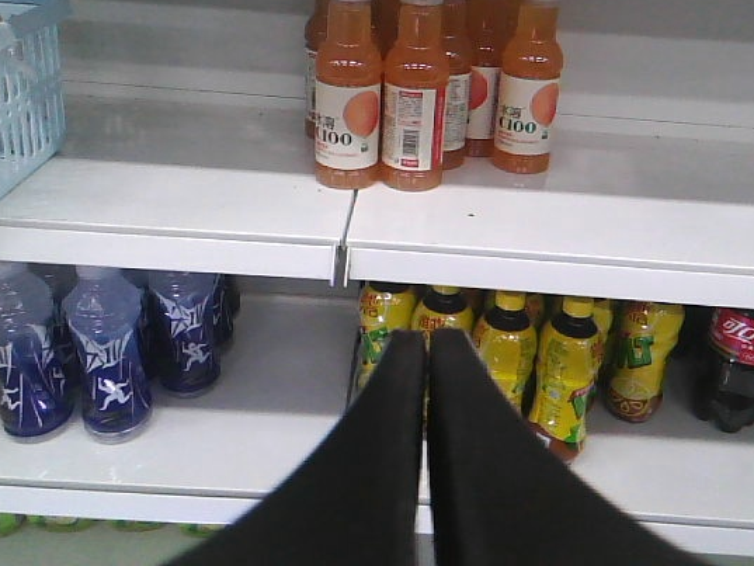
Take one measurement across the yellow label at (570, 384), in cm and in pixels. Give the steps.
Physical size ≈ 5.5 cm
Edge pixels: (537, 380), (590, 387)
Size in pixels = √((590 − 537)² + (387 − 380)²) = 53 px
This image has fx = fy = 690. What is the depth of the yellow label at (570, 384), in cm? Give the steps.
Distance from the camera = focal length × physical size ÷ size in pixels = 690 × 5.5 ÷ 53 = 71.6 cm
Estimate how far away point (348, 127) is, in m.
0.66
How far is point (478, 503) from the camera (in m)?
0.07
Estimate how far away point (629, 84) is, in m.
0.88
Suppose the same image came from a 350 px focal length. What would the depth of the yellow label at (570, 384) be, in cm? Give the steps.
Distance from the camera = focal length × physical size ÷ size in pixels = 350 × 5.5 ÷ 53 = 36.3 cm
